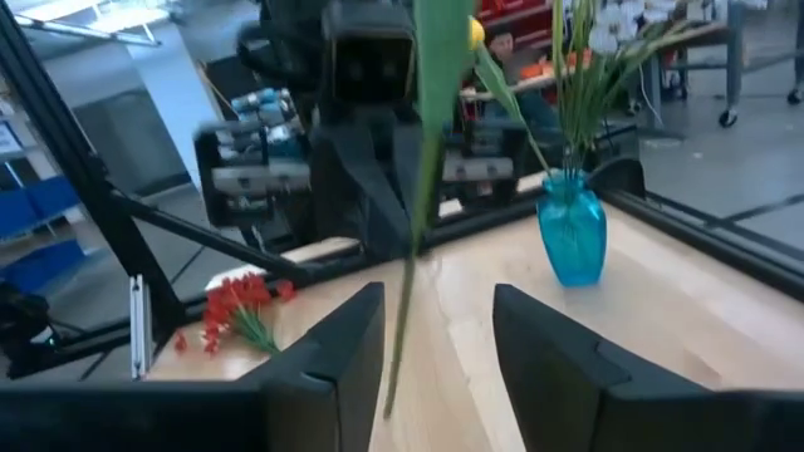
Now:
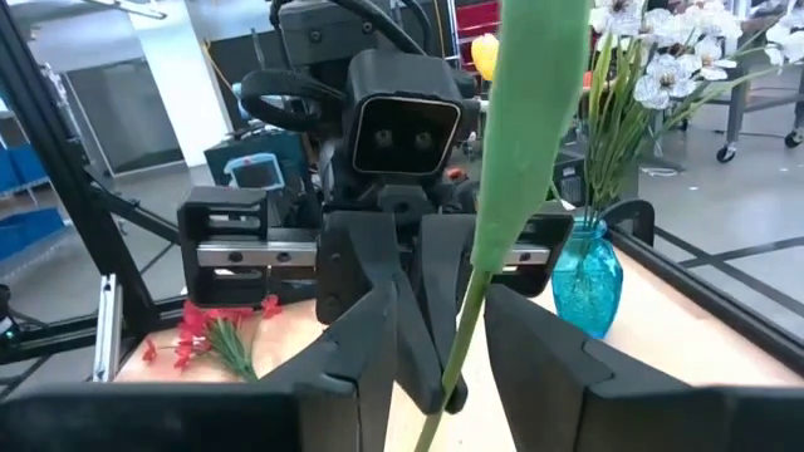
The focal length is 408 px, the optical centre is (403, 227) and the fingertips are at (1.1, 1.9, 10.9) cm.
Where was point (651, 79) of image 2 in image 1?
[601, 27]
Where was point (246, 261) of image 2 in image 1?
[253, 186]
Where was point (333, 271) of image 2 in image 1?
[324, 183]
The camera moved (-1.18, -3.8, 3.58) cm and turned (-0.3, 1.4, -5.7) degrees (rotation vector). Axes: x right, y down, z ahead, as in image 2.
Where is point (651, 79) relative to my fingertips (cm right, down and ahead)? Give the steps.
Match in image 1: (601, 27)
Lens distortion: small
With the camera's turn undone = (601, 27) rotated by (0.3, -1.4, 5.7) degrees = (608, 47)
Disparity in x = 608 - 651 = -43 px
Pixels from centre = 608 - 403 = 205 px
Depth = (focal length * move right - pixels from centre * move ahead) / disparity = (408 * (-1.18) - 205 * 3.58) / (-43) = (-481.44 - 733.9) / (-43) = -1215.34 / (-43) = 28.3 cm
Right of the camera: about 17.3 cm
Down from the camera: about -10.4 cm
From the fingertips = (right, down, depth) - fingertips = (17.3, -10.4, 28.3) - (1.1, 1.9, 10.9) = (16.2, -12.3, 17.4) cm
Would the fingertips close on that exact spot? no
